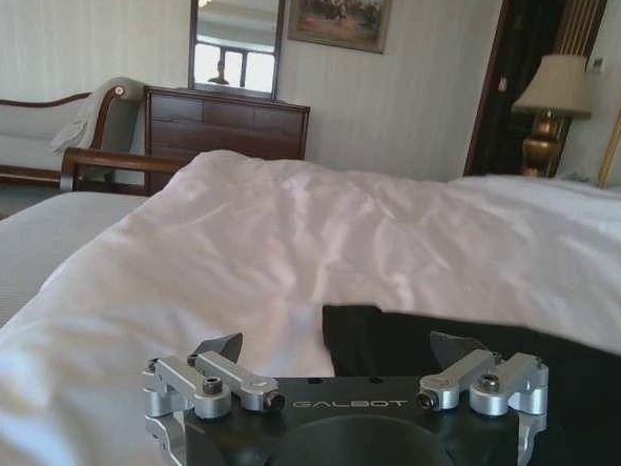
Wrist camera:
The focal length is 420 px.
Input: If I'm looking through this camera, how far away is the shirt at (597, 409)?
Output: Around 0.29 m.
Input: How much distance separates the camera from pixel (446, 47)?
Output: Around 3.56 m.
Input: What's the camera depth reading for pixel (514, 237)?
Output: Around 0.83 m.
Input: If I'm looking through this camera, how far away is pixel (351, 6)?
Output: Around 3.36 m.
